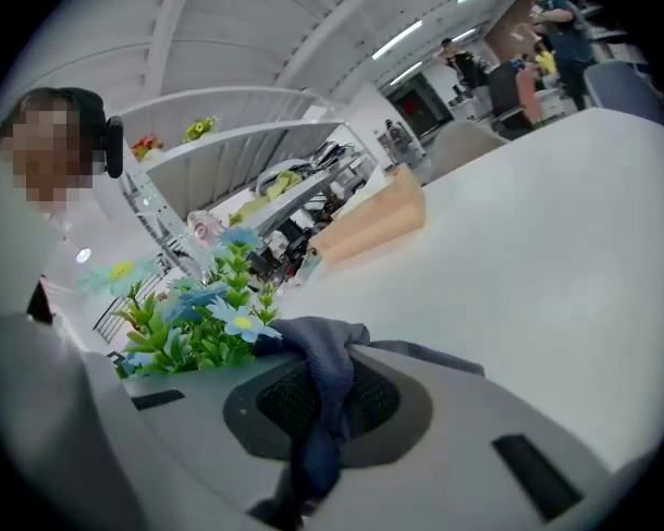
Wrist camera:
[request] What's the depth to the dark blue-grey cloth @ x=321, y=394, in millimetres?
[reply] 83 millimetres
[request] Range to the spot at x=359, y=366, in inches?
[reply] 3.1 inches
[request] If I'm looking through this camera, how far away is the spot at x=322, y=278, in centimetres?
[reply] 38.2 centimetres
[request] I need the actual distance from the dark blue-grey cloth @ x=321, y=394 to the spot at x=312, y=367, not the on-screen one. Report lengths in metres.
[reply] 0.020 metres
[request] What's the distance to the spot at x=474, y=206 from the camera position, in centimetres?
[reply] 17.1 centimetres
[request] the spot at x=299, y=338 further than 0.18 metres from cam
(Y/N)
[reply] N
